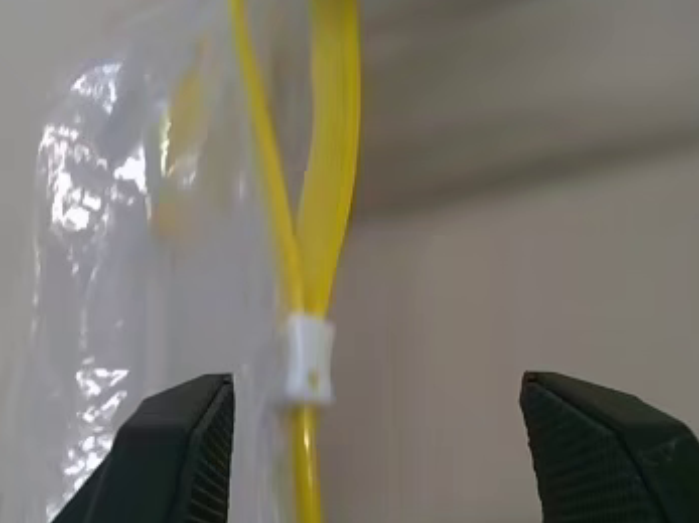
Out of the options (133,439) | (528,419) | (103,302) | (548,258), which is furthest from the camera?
(103,302)

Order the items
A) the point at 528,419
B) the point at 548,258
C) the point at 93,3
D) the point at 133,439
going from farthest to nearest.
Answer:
the point at 93,3 > the point at 548,258 > the point at 528,419 > the point at 133,439

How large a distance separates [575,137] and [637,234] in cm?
2.4

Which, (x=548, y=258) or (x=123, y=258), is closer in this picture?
(x=548, y=258)

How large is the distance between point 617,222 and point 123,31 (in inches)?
7.29

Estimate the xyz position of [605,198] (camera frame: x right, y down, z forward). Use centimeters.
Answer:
(4.5, -1.1, 14.3)

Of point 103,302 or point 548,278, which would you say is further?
point 103,302

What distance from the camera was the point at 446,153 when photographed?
0.548ft

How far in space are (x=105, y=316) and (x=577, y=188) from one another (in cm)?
12.8

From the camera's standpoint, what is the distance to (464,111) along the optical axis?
0.554 ft

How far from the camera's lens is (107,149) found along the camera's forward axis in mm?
240

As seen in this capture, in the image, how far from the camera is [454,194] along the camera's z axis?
0.531 feet

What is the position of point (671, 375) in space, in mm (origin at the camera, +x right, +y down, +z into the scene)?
(49, 18, 122)

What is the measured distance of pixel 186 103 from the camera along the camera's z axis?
8.93 inches

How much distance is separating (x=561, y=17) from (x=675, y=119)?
36 mm

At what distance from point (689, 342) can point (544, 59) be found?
0.07 meters

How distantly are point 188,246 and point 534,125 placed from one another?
93 mm

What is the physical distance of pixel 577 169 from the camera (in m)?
0.15

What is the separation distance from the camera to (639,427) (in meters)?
0.08

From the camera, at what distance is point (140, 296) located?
208 mm

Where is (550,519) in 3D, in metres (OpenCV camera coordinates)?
(0.025, 0.032, 0.098)

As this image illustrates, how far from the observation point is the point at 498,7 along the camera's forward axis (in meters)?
0.17
